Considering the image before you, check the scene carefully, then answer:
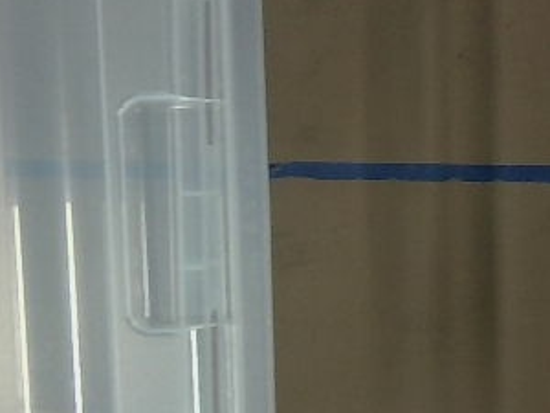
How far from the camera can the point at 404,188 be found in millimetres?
486

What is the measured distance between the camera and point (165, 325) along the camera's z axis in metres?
0.369

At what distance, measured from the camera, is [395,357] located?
0.493 m

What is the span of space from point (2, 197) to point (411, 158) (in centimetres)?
22.1

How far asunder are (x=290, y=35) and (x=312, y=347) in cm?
17.9

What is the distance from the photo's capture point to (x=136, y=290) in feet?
1.282

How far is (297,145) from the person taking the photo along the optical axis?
0.487m

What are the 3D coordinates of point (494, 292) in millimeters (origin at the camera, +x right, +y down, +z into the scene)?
(127, 50, 488)

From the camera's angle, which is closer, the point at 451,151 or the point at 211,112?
the point at 211,112

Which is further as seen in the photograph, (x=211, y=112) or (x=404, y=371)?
(x=404, y=371)

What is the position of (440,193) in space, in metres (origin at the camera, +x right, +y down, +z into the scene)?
(0.095, -0.007, 0.486)

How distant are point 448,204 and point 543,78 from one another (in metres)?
0.089

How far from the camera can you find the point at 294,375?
49.7 centimetres

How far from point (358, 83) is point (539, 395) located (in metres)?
0.210

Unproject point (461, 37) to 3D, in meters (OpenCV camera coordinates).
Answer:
(0.105, -0.095, 0.479)

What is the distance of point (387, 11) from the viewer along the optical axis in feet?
1.575

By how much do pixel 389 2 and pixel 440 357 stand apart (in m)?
0.205

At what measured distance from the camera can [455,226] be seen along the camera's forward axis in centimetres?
48.6

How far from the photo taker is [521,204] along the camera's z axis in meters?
0.484

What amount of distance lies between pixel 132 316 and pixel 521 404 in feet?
0.791
